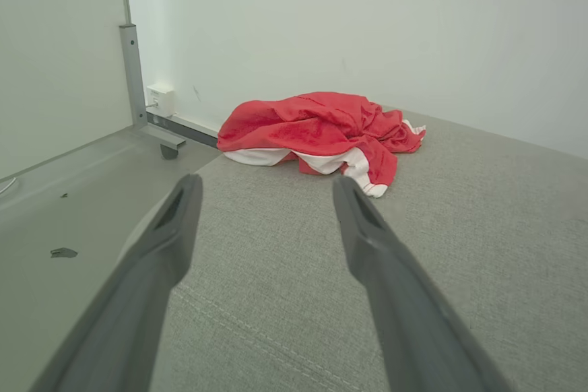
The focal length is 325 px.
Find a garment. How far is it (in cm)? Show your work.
Position in the image: (318, 132)
Endpoints: (233, 111), (397, 154)
Size in the image = sqrt((397 - 233)^2 + (154 - 111)^2) = 170 px
True size ≈ 20.1 cm
Distance = focal length * true size / size in the image = 325 * 20.1 / 170 = 38.4 cm
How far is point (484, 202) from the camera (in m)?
0.313
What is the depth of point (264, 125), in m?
0.384
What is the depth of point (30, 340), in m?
0.525
